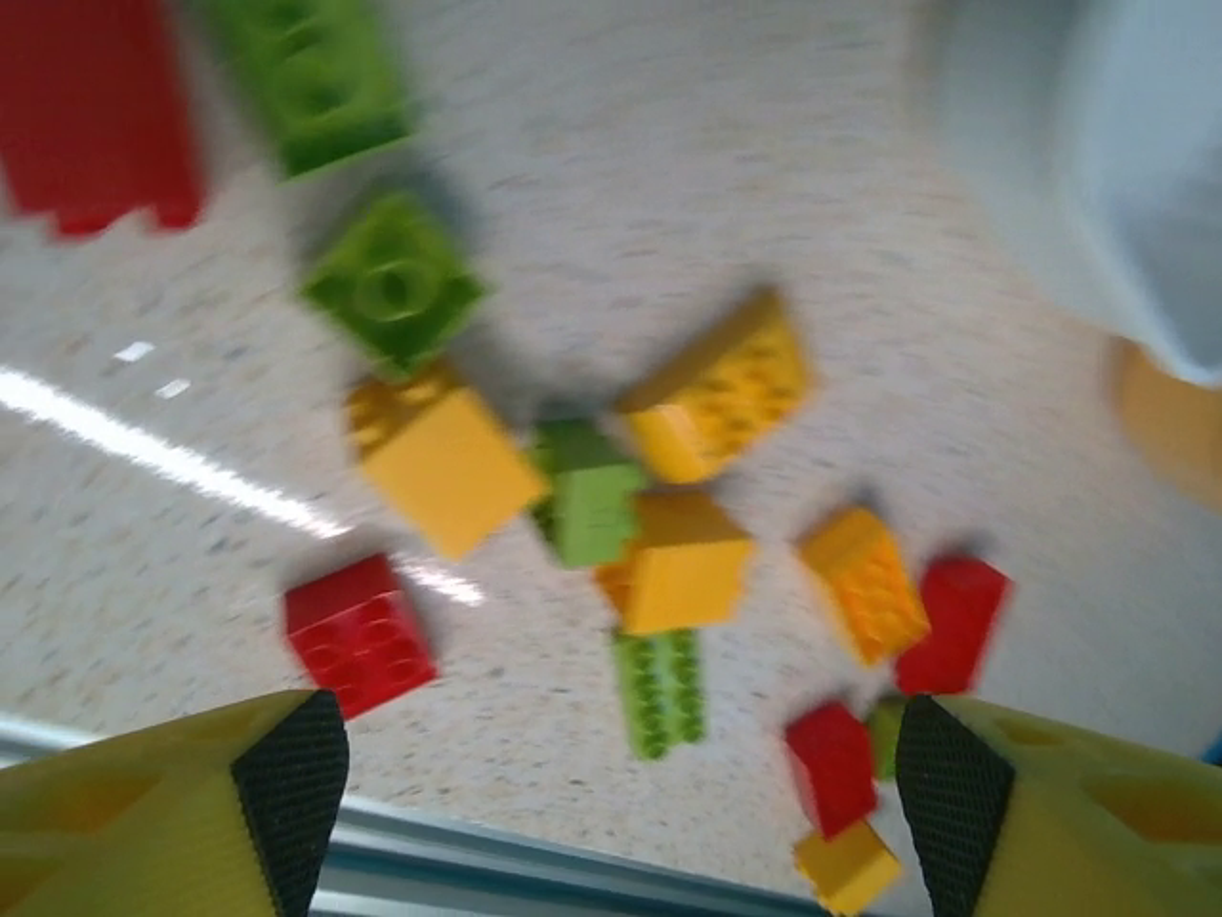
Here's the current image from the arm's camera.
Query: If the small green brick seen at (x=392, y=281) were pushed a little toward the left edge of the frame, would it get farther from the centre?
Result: yes
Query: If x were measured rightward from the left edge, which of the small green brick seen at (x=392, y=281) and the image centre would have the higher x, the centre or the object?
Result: the centre
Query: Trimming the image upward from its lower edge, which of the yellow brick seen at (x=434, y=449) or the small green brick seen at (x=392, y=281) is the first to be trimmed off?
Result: the yellow brick
